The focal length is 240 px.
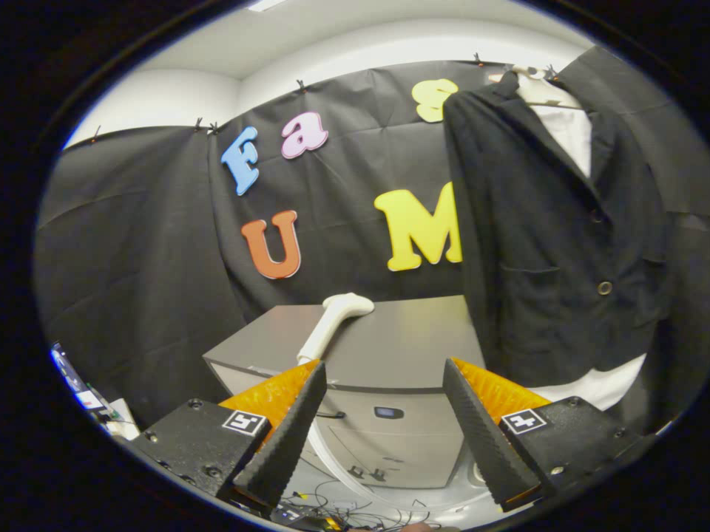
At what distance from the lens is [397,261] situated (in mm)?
828

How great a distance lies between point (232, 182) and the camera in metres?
0.918

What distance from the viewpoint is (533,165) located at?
24.7cm

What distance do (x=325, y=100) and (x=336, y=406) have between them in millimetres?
1123

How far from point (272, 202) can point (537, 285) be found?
3.077ft

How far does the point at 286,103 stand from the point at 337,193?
59.0 cm

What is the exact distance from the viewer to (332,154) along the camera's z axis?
79.6 centimetres

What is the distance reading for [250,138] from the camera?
832mm

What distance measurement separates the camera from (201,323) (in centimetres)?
84.3

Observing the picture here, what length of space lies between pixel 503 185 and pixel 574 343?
31.1 centimetres

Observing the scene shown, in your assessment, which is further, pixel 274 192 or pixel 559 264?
pixel 274 192

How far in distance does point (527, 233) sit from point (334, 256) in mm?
700

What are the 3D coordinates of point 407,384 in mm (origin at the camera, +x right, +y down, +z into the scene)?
(61, 170, 257)

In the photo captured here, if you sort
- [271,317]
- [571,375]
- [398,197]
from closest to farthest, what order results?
[571,375] < [271,317] < [398,197]

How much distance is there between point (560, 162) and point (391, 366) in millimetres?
429

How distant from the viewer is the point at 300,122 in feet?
2.575

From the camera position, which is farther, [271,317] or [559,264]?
[271,317]

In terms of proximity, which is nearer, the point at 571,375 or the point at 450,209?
the point at 571,375

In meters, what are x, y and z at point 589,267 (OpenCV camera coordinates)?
(0.336, 0.000, 0.216)

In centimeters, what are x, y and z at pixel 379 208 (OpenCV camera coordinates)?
(8.1, -22.7, 79.8)

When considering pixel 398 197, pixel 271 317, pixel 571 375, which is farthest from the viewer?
pixel 398 197

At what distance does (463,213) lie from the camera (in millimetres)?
374

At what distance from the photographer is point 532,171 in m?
0.250
